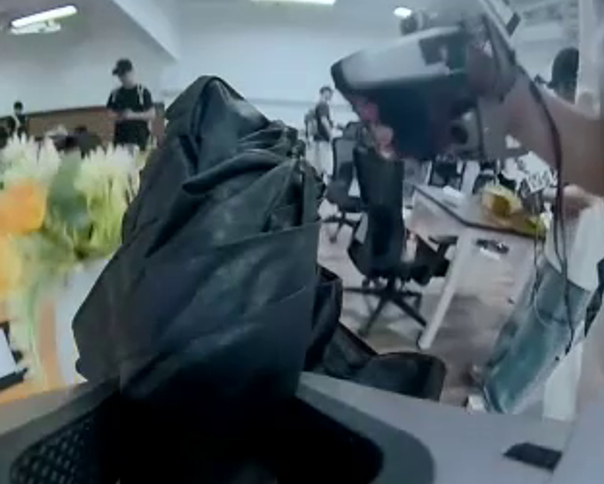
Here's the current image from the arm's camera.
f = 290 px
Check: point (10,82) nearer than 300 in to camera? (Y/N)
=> Y
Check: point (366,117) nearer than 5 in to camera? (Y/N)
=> N
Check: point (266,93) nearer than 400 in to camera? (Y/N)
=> Y
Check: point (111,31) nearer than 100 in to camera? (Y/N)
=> N
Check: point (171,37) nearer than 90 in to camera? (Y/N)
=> N
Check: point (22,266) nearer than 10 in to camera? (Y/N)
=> Y
